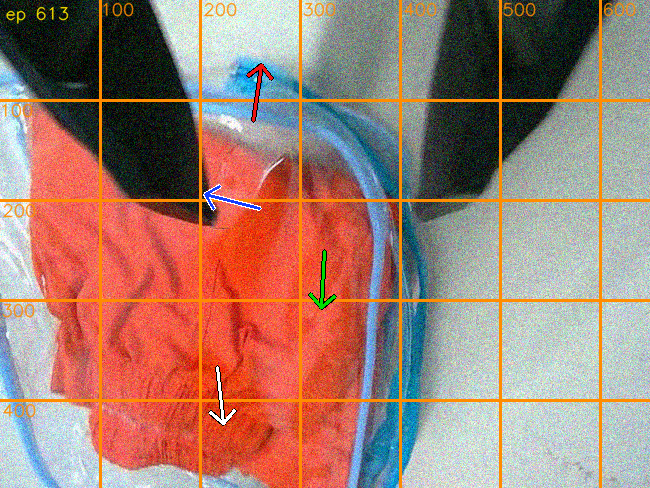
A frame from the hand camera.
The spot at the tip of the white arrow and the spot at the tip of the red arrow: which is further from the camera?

spot at the tip of the white arrow

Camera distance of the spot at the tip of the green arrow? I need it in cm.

12.8

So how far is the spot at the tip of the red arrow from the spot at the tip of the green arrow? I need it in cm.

8.4

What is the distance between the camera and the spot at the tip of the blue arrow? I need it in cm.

9.6

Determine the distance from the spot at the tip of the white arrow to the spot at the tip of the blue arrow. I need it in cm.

11.3

